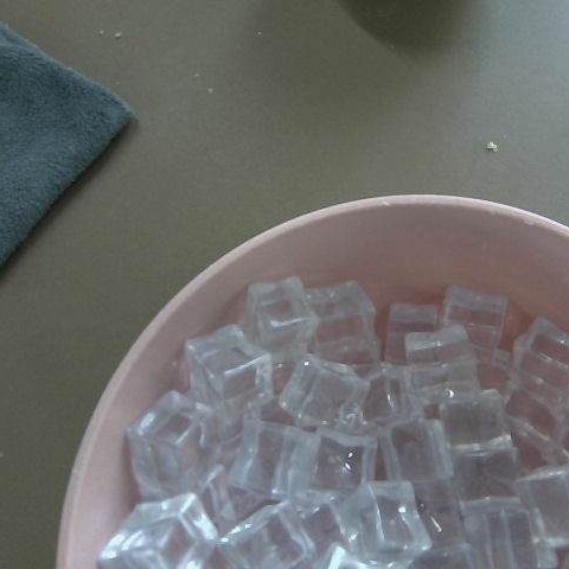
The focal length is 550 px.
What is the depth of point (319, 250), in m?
0.20
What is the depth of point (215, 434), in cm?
18.7
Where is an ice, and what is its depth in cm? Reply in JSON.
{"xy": [170, 534], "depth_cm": 16.3}
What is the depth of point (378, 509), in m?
0.20
